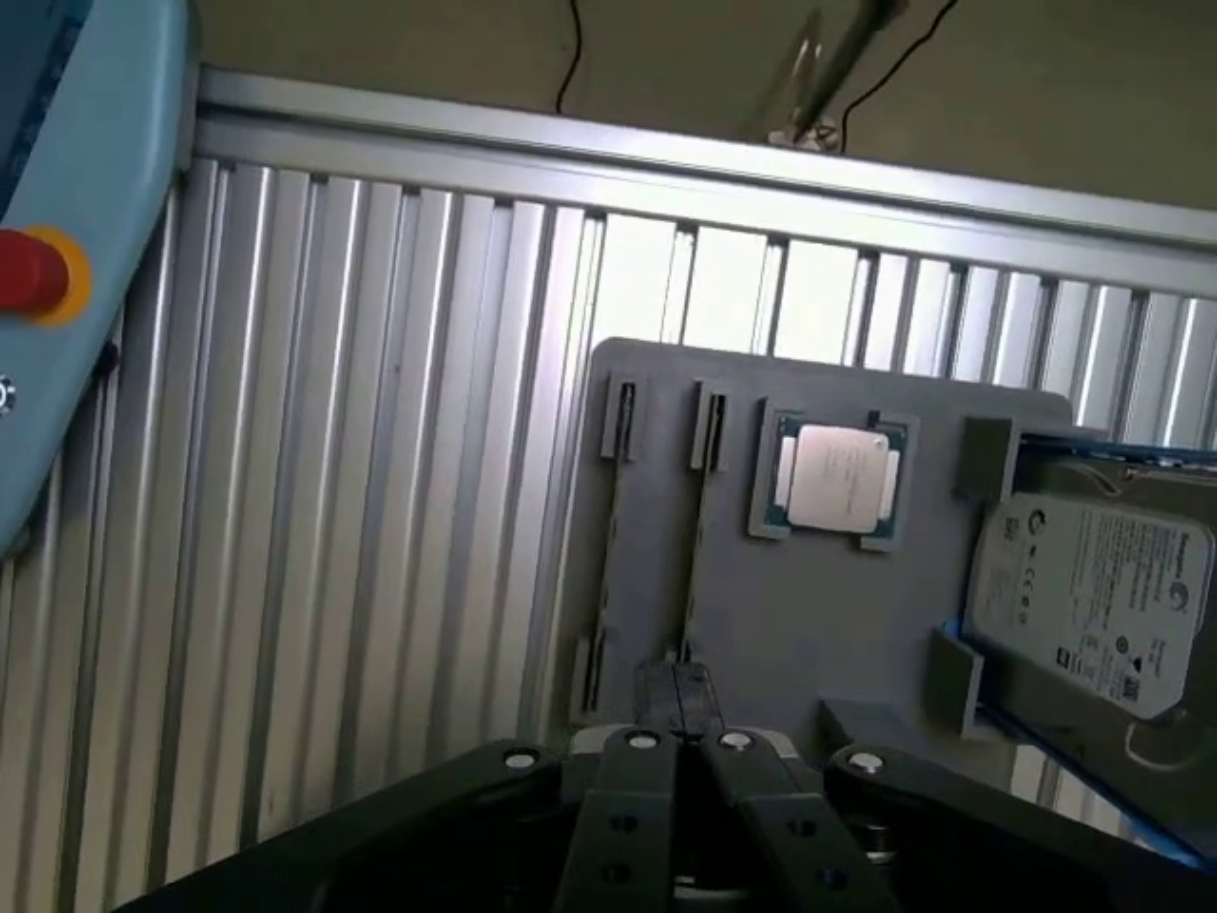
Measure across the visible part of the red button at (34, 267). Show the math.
Real span ≈ 2.7 cm
Opposite edges: (34, 238), (34, 312)
Span in the image = 312 - 238 = 74 px
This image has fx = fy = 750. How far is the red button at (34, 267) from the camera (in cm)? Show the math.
Depth = focal length × real span / span in the image = 750 × 2.7 / 74 = 27.4 cm
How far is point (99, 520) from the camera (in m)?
0.331
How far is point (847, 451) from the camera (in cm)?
30.4
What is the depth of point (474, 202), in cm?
32.0
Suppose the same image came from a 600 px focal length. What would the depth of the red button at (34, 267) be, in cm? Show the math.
Depth = focal length × real span / span in the image = 600 × 2.7 / 74 = 21.9 cm
